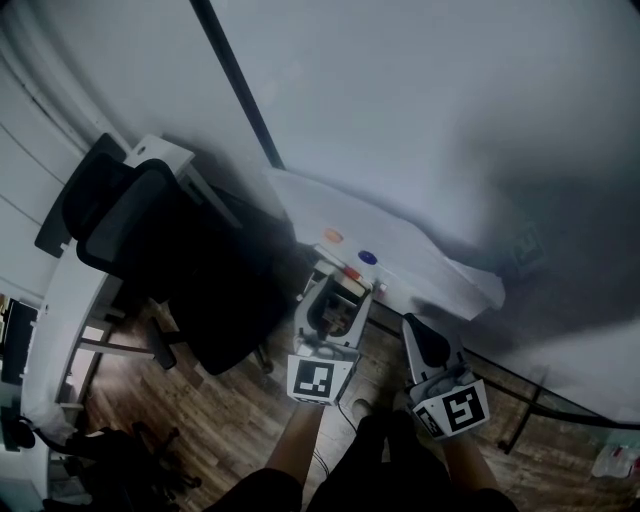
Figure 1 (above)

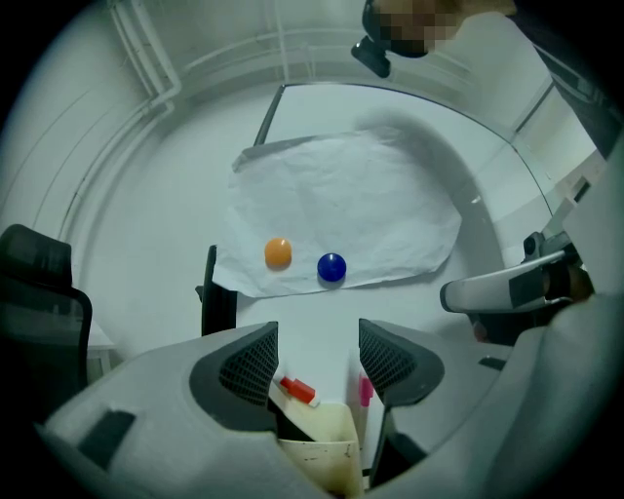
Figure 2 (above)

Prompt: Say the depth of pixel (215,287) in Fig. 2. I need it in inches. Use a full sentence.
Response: The distance between the lens and pixel (215,287) in Fig. 2 is 5.5 in.

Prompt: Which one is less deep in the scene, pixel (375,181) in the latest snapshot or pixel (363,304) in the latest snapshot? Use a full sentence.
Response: Of pixel (375,181) in the latest snapshot and pixel (363,304) in the latest snapshot, the one in front from the camera's view is pixel (363,304) in the latest snapshot.

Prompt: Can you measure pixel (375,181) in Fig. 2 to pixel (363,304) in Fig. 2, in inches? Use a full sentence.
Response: The estimated distance from pixel (363,304) in Fig. 2 to pixel (375,181) in Fig. 2 is 5.7 in.

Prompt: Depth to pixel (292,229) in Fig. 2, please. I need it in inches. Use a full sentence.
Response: From the lens, pixel (292,229) in Fig. 2 is about 6.4 in away.

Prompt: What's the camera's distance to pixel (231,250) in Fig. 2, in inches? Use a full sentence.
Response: In camera coordinates, pixel (231,250) in Fig. 2 has a depth of 6.0 in.

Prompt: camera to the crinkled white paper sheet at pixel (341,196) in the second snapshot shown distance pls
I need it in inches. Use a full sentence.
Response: The camera sees the crinkled white paper sheet at pixel (341,196) in the second snapshot shown at a depth of 6.6 in.

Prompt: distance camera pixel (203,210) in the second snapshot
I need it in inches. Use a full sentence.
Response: Pixel (203,210) in the second snapshot is at a depth of 7.8 in.

